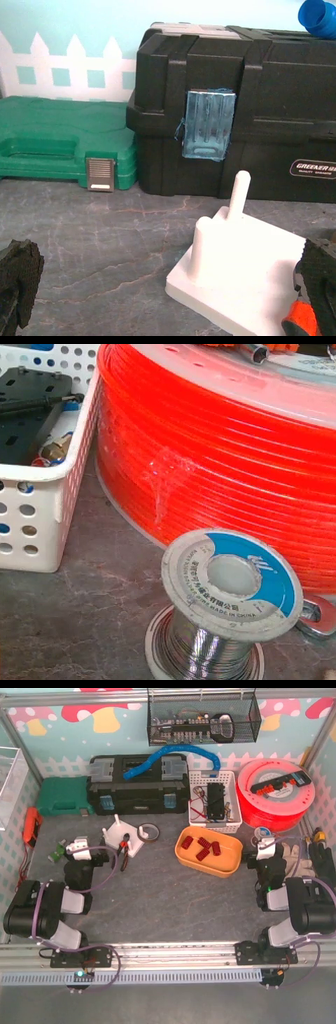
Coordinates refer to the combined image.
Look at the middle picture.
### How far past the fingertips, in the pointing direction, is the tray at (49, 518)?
10.6cm.

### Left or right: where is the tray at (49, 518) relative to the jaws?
Left.

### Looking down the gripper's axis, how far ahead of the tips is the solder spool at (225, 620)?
4.4cm.

